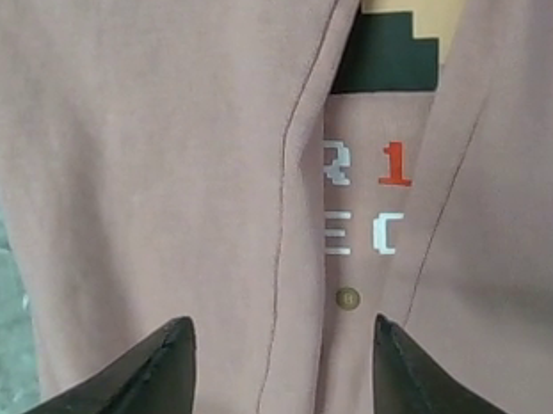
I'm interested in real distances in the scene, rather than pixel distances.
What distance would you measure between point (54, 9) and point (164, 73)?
1.47 inches

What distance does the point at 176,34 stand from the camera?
0.21m

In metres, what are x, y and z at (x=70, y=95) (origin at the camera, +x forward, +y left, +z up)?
(0.222, 0.064, 0.034)

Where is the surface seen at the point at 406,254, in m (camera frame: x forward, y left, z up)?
(0.198, -0.037, -0.014)

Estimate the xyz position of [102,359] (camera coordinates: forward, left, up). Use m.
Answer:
(0.236, 0.059, -0.052)

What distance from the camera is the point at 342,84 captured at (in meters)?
0.19

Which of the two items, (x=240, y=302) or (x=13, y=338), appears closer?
(x=240, y=302)

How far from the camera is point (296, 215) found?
0.20 meters

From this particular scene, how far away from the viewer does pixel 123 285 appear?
9.17 inches

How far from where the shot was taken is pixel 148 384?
10.8cm

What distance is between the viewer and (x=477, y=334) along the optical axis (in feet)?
0.64

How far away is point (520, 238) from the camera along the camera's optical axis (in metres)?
0.19

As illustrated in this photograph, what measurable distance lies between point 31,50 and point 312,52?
0.09 metres

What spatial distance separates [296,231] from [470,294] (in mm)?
53

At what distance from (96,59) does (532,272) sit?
0.14m

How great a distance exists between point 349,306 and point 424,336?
24 mm

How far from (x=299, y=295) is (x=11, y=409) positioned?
0.14 m

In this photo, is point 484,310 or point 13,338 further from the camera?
point 13,338

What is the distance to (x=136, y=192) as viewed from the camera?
0.23 m

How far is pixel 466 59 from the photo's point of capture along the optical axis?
0.583ft

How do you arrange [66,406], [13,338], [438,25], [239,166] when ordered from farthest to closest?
[13,338]
[239,166]
[438,25]
[66,406]

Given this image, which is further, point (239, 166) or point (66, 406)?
point (239, 166)

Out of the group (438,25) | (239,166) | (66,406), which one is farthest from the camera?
(239,166)
